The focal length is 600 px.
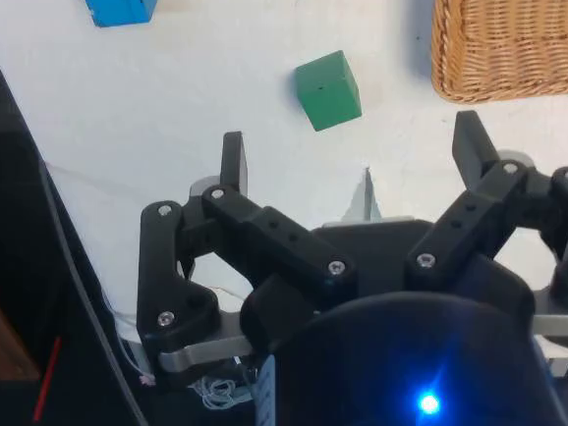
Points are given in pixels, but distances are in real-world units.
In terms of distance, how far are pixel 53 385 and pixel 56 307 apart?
0.522 feet

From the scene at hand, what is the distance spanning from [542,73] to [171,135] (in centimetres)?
38.4

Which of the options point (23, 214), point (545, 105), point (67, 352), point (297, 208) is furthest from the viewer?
point (23, 214)

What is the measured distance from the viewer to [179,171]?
2.327ft

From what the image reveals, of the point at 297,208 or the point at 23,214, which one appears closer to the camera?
the point at 297,208

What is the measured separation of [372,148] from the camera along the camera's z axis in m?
0.682

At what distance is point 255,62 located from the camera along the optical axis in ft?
1.980

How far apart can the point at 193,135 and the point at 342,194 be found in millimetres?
196

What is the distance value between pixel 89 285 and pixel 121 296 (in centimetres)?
41.9

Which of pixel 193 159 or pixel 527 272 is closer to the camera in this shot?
pixel 193 159

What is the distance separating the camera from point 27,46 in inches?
23.38

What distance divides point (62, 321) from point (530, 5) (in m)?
1.041

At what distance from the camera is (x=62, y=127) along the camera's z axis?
2.179 ft

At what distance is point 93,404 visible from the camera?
1.123 m

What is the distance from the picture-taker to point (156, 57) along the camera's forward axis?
60.1 cm

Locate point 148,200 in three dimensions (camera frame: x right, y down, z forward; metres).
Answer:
(-0.169, -0.015, 0.744)

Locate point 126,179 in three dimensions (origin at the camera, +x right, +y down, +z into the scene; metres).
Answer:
(-0.190, -0.041, 0.719)

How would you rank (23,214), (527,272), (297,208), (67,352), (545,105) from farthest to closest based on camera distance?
(23,214), (67,352), (527,272), (297,208), (545,105)

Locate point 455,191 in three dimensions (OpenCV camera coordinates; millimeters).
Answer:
(207, -25, 726)

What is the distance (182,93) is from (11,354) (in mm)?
710

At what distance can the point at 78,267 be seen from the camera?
1.299 meters

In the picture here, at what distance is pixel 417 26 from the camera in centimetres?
57.6

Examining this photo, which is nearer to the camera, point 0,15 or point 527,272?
point 0,15
